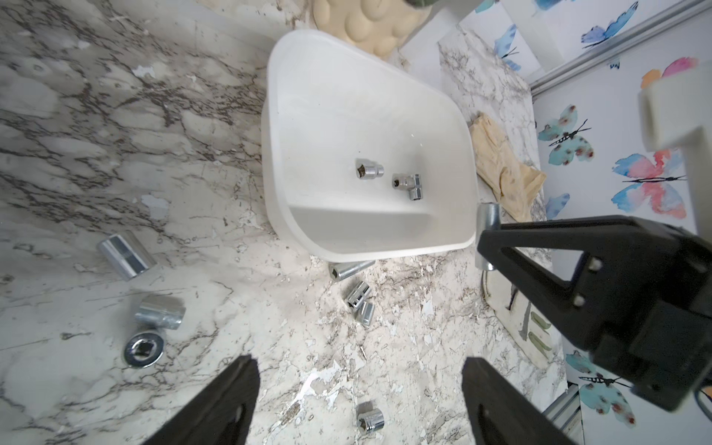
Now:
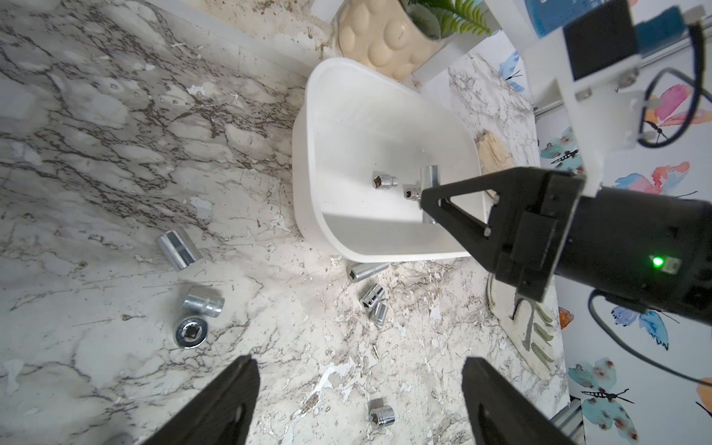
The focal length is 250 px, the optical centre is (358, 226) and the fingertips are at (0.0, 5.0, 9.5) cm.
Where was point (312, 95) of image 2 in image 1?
[276, 74]
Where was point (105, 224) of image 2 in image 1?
[35, 231]
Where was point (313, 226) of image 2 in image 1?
[283, 224]
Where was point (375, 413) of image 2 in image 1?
[363, 419]
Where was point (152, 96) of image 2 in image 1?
[88, 79]
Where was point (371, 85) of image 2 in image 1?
[350, 62]
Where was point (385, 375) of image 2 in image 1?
[373, 377]
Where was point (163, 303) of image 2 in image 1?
[112, 316]
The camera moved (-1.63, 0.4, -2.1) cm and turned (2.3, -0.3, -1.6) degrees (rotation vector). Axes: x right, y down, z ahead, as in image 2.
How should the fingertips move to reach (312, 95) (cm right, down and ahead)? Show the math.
In image 1: (276, 74)
Lens distortion: small
With the camera's turn undone = (276, 74) rotated by (-2.3, 0.3, 1.6) degrees = (283, 86)
Shift in x = 283 - 312 = -29 px
Pixels from centre = 283 - 358 = -75 px
Depth = (focal length * move right - pixels from centre * move ahead) / shift = (250 * (-1.63) - (-75) * (-2.1)) / (-29) = (-407.5 - 157.5) / (-29) = -565 / (-29) = 19.5 cm
Right of the camera: about -3.7 cm
Down from the camera: about -9.6 cm
Offset = (right, down, depth) - fingertips = (-3.7, -9.6, 19.5) - (0.0, 5.0, 9.5) = (-3.7, -14.6, 10.0) cm
If I closed now, would that point be between the fingertips? no
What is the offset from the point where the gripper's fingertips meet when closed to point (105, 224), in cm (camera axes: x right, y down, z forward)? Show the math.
In image 1: (35, 231)
Lens distortion: small
With the camera's turn undone = (35, 231) rotated by (-2.3, 0.3, 1.6) degrees = (38, 232)
Shift in x = 38 - 105 = -67 px
Pixels from centre = 38 - 358 = -320 px
Depth = (focal length * move right - pixels from centre * move ahead) / shift = (250 * (-1.63) - (-320) * (-2.1)) / (-67) = (-407.5 - 672) / (-67) = -1079.5 / (-67) = 16.1 cm
Right of the camera = (x - centre x) * depth / focal length = (105 - 358) * 16.1 / 250 = -16.3 cm
Down from the camera = (y - centre y) * depth / focal length = (224 - 226) * 16.1 / 250 = -0.1 cm
Offset = (right, down, depth) - fingertips = (-16.3, -0.1, 16.1) - (0.0, 5.0, 9.5) = (-16.3, -5.1, 6.6) cm
If I closed now, would that point be between the fingertips? no
